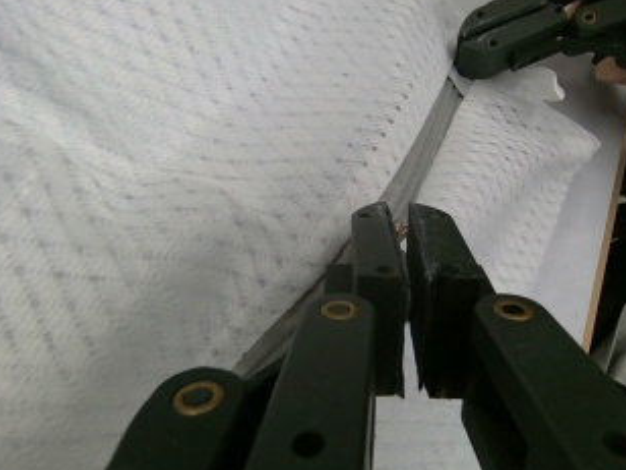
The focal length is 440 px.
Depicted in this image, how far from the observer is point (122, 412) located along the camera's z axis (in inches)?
3.95

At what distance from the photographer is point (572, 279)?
20.1 cm

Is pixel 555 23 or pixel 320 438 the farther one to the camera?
pixel 555 23

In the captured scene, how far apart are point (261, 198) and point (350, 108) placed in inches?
1.92

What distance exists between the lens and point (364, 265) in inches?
3.21

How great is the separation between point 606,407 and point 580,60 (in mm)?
264

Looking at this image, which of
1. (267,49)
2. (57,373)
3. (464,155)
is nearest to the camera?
(57,373)

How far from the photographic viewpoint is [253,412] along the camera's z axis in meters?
0.06

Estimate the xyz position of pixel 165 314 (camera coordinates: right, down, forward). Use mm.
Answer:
(-35, 19, 108)

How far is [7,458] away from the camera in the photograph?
8.9 centimetres

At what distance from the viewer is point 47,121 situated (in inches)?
4.17

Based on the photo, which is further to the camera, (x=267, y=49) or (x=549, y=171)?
(x=549, y=171)

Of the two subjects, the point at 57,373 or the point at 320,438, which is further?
the point at 57,373

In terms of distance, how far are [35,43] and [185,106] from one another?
0.114 ft

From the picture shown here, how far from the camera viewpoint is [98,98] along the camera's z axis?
0.11 m

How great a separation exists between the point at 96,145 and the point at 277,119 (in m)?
0.05

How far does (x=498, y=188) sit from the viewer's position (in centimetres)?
17.1

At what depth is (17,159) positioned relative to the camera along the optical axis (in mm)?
101

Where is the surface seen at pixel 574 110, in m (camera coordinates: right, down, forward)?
(0.146, -0.069, 0.232)

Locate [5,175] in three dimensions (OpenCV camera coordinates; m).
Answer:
(-0.065, -0.013, 0.099)

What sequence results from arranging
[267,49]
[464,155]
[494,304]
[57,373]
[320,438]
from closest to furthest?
[320,438] < [494,304] < [57,373] < [267,49] < [464,155]

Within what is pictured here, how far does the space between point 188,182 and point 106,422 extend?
0.193 ft
